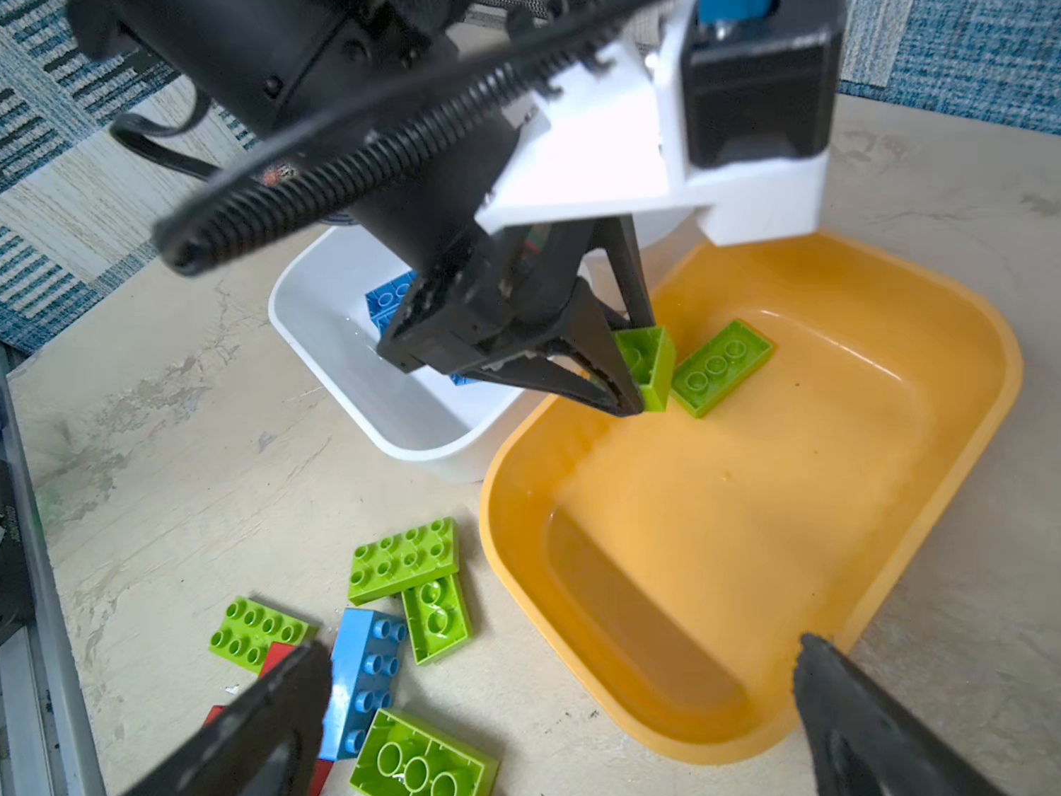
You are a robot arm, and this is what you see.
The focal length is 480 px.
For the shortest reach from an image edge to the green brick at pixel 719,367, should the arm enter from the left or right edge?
Right.
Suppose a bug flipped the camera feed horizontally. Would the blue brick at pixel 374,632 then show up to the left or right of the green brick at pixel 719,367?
Right.
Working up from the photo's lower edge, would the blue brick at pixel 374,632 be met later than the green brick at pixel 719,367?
No.
